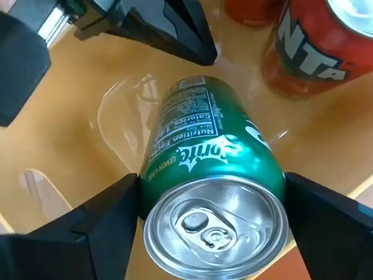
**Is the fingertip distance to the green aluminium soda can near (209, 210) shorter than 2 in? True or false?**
true

